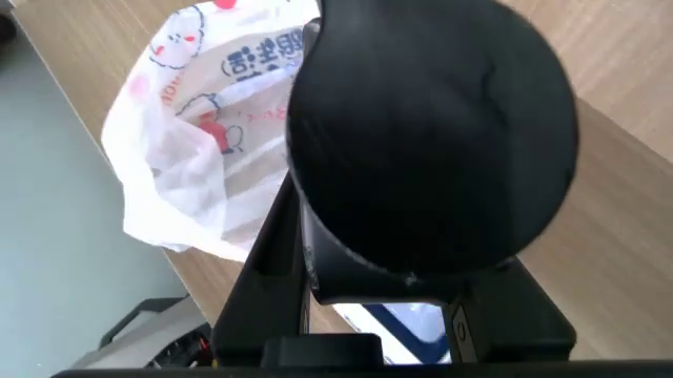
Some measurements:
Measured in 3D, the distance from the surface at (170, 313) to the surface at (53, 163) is 76.4 cm.
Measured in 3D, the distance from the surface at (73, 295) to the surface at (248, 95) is 104.3 cm.
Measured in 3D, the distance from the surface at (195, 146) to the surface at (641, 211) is 47.4 cm.
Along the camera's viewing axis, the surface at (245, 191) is 36.9 cm out.
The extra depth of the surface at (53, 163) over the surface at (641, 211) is 87.8 cm.
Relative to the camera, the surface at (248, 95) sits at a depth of 39.9 cm.
